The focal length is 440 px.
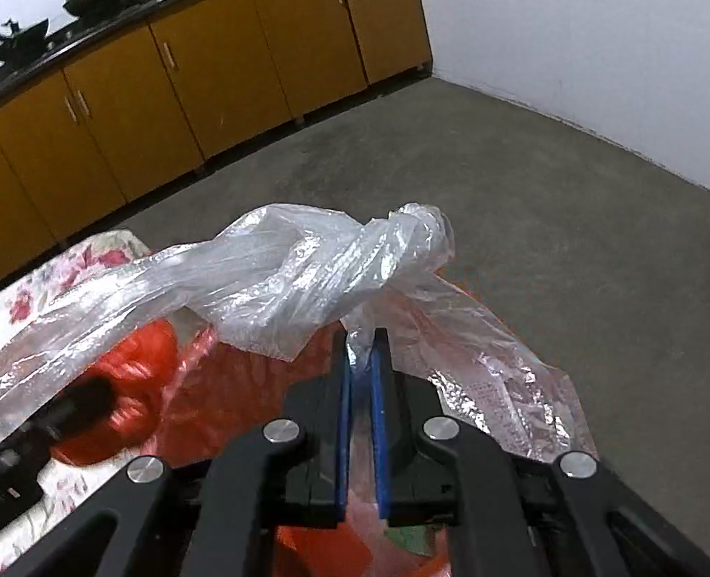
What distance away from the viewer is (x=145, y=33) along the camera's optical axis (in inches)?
51.07

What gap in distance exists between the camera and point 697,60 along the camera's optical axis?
2.591 ft

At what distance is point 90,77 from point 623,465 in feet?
6.327

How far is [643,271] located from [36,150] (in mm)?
2030

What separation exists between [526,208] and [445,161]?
37.5cm

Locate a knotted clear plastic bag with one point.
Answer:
[291,276]

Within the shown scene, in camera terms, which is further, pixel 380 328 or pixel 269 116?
pixel 269 116

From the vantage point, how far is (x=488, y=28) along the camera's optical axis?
1.459 m

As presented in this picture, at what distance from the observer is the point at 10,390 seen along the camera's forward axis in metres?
0.101

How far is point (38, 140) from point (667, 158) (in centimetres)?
223.0

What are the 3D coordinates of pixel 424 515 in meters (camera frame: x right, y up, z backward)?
(0.012, -0.040, -0.069)

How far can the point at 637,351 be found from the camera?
749mm

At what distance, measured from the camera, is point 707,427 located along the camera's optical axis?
0.585 metres

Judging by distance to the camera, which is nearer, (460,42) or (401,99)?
(460,42)

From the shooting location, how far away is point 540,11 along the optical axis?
1.189m

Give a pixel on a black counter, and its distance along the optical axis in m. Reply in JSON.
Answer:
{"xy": [138, 12], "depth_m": 1.237}

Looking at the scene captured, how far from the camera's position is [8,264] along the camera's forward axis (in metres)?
1.483

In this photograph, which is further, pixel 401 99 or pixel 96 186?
pixel 401 99

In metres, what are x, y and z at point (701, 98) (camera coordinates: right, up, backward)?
(0.963, 0.487, -0.846)
